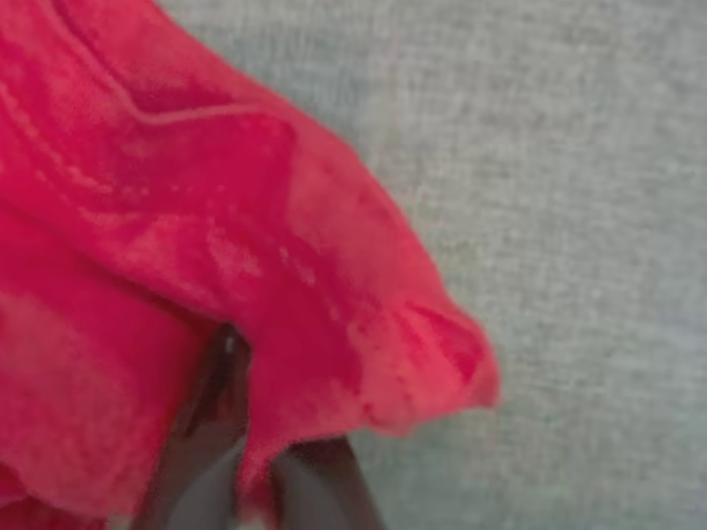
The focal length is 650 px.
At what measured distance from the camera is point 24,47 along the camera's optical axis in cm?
8.2

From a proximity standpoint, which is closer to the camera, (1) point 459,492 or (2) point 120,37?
(2) point 120,37

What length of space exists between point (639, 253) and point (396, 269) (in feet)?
0.13

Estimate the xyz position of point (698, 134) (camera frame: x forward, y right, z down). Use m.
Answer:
(0.103, 0.049, -0.019)

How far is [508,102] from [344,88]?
0.02 metres

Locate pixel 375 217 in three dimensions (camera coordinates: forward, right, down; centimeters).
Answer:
(9.2, 0.3, -0.7)

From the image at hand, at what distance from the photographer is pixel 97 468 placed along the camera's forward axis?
0.09 m

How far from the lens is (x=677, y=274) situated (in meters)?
0.11

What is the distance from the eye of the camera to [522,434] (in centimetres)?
10.8

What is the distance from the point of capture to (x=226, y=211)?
89 mm

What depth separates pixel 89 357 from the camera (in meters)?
0.09

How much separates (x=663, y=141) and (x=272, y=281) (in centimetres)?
6.0

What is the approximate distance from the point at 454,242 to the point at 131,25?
0.06m

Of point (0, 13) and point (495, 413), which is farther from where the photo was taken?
point (495, 413)

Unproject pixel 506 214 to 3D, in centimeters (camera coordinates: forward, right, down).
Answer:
(10.0, 2.2, -0.7)

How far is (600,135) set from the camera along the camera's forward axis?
10.1 cm

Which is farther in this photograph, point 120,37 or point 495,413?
point 495,413

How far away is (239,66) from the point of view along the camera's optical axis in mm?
90

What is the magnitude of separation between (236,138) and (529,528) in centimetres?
7.9

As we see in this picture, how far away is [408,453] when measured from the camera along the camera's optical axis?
0.346 ft
